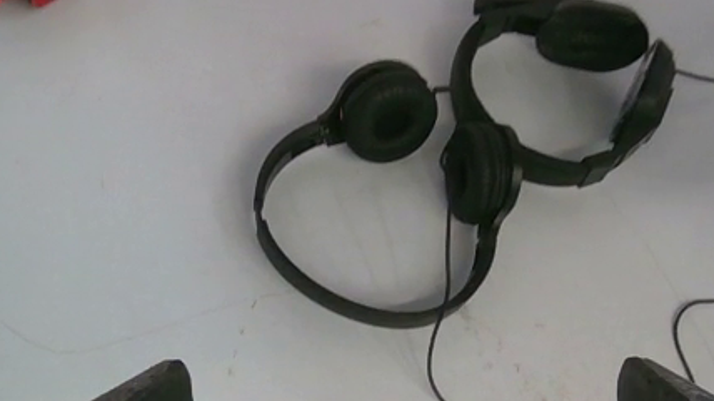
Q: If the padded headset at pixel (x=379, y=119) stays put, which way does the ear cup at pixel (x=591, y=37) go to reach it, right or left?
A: Left.
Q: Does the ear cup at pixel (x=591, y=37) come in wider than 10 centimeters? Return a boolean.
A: False
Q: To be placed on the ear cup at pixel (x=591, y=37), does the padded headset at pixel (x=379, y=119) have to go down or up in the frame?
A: Up.
